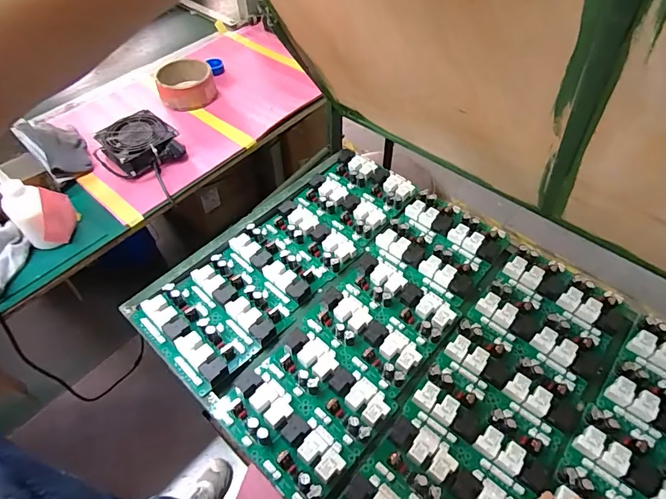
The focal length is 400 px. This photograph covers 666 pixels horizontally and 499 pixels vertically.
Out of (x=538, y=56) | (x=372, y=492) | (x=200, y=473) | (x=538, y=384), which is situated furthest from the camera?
(x=200, y=473)

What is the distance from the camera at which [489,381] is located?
57.7 centimetres

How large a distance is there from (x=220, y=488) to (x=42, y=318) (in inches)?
32.65

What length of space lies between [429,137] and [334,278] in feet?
0.913

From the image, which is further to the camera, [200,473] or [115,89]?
[200,473]

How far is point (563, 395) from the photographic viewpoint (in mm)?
557

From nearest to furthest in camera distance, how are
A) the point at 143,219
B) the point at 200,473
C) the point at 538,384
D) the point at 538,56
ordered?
the point at 538,56 < the point at 538,384 < the point at 143,219 < the point at 200,473

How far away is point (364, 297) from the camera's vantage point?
2.183ft

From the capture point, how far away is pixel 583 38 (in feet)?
0.892

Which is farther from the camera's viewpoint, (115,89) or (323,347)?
(115,89)

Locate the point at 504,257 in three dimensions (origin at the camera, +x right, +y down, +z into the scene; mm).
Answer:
(304, 14, 713)

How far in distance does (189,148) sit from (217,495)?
885 millimetres

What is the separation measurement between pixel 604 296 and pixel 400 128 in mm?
423

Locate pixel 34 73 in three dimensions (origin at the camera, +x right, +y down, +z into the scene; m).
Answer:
(-0.169, -0.100, 0.227)

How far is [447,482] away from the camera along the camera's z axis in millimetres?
488

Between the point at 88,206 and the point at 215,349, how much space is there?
367 mm

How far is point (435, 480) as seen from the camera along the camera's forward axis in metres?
0.490

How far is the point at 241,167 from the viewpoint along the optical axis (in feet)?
4.903

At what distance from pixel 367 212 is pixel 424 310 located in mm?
220

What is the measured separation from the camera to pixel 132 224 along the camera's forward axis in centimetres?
69.3

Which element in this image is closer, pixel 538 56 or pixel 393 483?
pixel 538 56

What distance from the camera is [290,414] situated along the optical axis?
0.536 meters

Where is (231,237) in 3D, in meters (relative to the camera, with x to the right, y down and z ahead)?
(-0.186, -0.022, 0.731)
